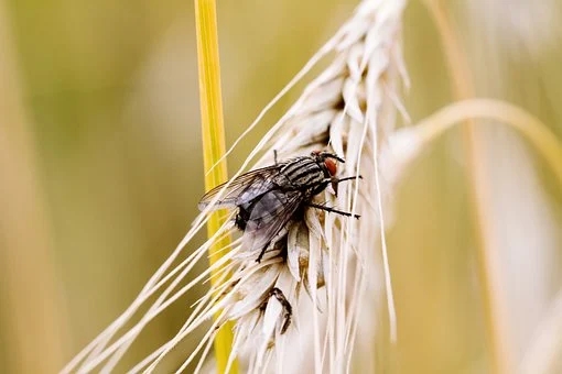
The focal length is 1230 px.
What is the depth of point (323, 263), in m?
0.097
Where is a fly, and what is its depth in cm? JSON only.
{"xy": [277, 196], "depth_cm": 10.3}
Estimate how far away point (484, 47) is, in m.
0.136
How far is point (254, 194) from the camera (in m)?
0.103
